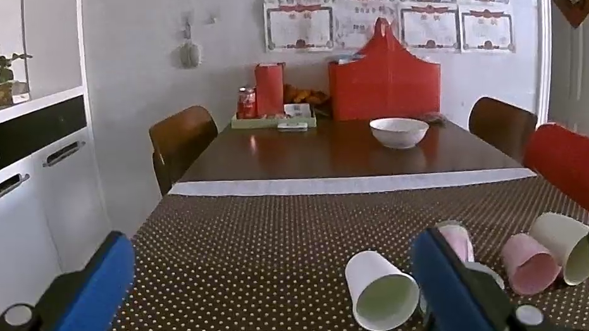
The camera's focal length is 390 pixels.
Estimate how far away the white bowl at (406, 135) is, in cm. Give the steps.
Real size ≈ 15.0 cm
Opposite edges: (372, 133), (426, 133)
Size in the image = 426 - 372 = 54 px
Distance from the camera = focal length · real size / size in the image = 390 · 15.0 / 54 = 108.3 cm
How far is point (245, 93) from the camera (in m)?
1.43
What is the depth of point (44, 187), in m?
1.30
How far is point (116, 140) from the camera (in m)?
1.70
